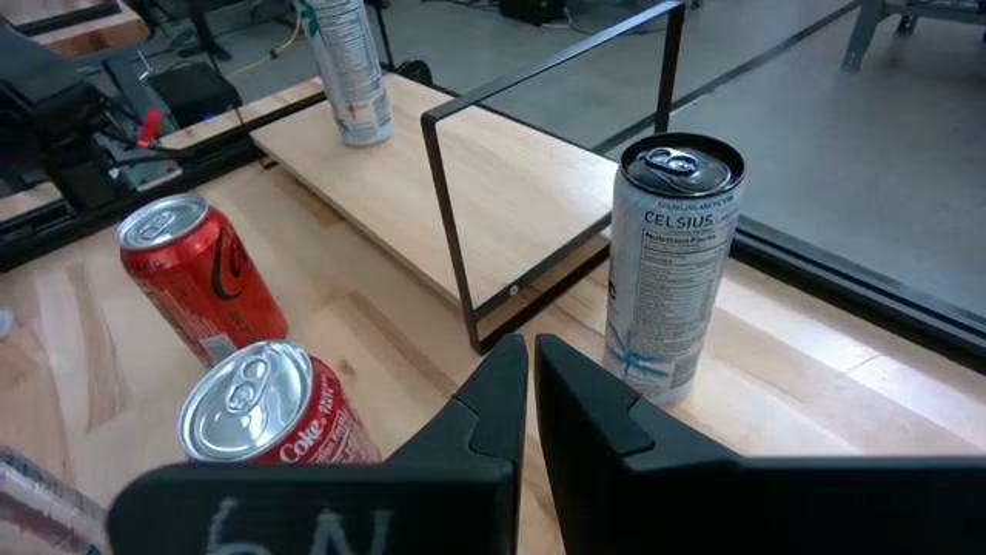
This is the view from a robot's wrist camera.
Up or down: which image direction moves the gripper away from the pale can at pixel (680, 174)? down
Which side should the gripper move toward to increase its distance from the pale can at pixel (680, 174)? left
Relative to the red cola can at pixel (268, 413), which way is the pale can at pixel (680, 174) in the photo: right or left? right
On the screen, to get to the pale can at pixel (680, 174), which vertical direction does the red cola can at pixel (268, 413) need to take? up
